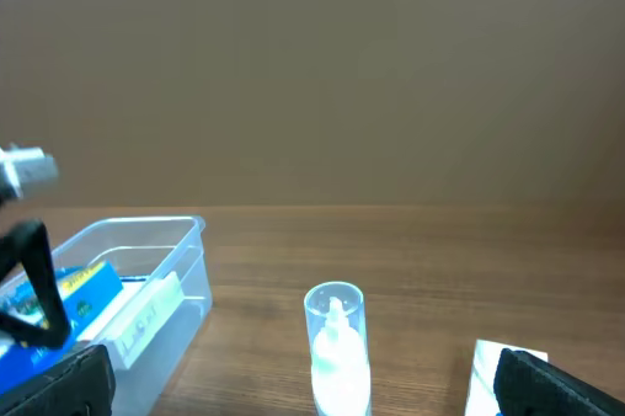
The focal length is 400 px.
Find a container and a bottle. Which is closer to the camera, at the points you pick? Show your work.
Container: pixel (150, 246), depth ≈ 41.9 cm
Bottle: pixel (334, 299), depth ≈ 19.5 cm
Depths: 19.5 < 41.9
Closer: bottle
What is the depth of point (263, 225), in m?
0.594
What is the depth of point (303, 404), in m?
0.301
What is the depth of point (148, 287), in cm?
29.7
